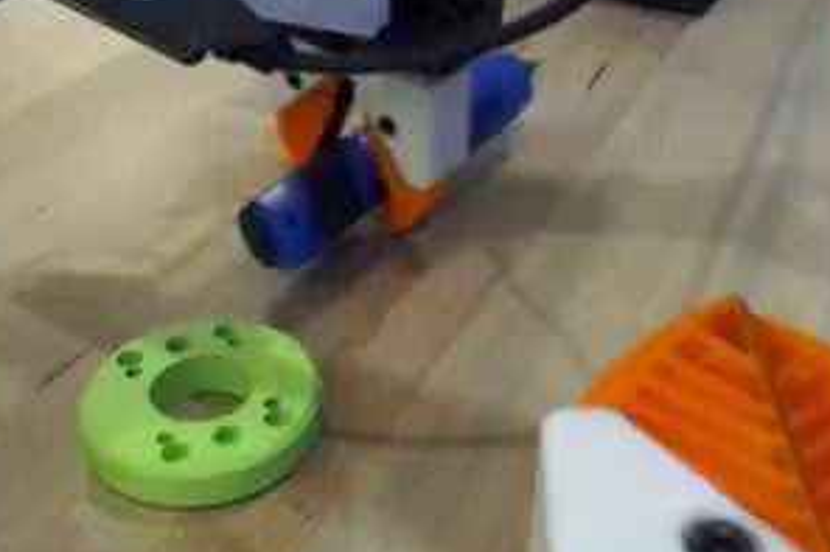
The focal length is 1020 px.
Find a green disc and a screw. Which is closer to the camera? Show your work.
Green disc: at (200, 407), depth: about 40.1 cm
Screw: at (716, 542), depth: about 11.3 cm
Comparison: 11.3 < 40.1
Answer: screw
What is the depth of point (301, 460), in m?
0.386
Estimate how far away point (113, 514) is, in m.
0.361
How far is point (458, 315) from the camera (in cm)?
46.6
